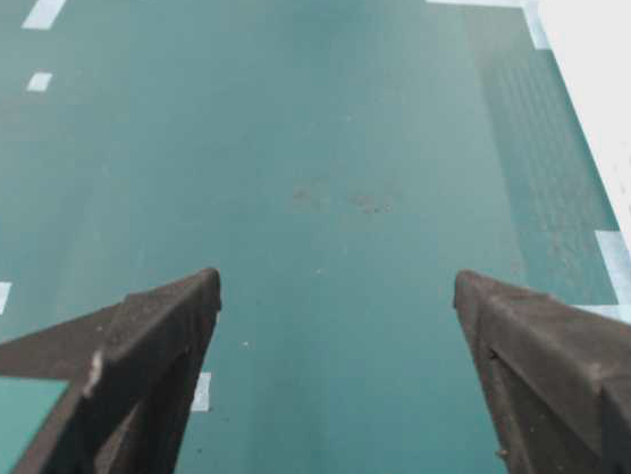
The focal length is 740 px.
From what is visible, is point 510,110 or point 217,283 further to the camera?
point 510,110

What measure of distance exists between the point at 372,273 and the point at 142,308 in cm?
22.8

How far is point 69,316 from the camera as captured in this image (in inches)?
12.48

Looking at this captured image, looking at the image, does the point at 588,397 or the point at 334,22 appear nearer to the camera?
the point at 588,397

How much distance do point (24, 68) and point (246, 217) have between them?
0.189m

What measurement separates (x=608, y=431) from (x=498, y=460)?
0.200 metres

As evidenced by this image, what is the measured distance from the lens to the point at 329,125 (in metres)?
0.421

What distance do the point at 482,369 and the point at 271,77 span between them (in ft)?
1.123

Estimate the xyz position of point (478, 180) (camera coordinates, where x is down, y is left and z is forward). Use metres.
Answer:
(-0.030, -0.087, 0.392)

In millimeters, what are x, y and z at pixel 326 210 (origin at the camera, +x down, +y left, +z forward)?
(-13, -5, 370)

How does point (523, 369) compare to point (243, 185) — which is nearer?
point (523, 369)

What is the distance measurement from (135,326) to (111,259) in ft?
0.785

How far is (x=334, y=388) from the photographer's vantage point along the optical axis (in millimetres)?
296

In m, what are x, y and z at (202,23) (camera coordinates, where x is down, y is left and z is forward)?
(-0.142, 0.075, 0.495)

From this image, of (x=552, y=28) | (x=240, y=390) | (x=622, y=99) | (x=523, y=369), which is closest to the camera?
(x=523, y=369)

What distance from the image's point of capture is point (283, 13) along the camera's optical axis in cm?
51.0

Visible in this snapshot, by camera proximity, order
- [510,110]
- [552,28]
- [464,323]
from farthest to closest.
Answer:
[552,28] → [510,110] → [464,323]

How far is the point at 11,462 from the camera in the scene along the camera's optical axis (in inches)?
3.05

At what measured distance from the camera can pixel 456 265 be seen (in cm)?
34.7

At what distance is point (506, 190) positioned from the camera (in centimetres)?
38.7

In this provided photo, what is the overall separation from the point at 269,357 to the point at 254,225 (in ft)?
0.259

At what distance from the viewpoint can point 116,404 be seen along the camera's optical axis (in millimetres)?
98

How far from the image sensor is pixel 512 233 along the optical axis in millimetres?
364
